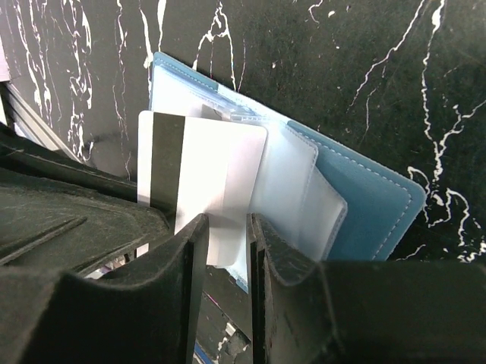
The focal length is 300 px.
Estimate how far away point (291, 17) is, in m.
0.112
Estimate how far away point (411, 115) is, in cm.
9.4
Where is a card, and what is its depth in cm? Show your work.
Pixel: (200, 163)
Endpoints: (137, 182), (250, 197)
Size in pixels = sqrt((250 - 137)**2 + (197 - 182)**2) = 114 px
Real size ~ 5.3 cm
Depth = focal length * real size / size in pixels = 300 * 5.3 / 114 = 13.9 cm
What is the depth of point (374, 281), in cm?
3.3
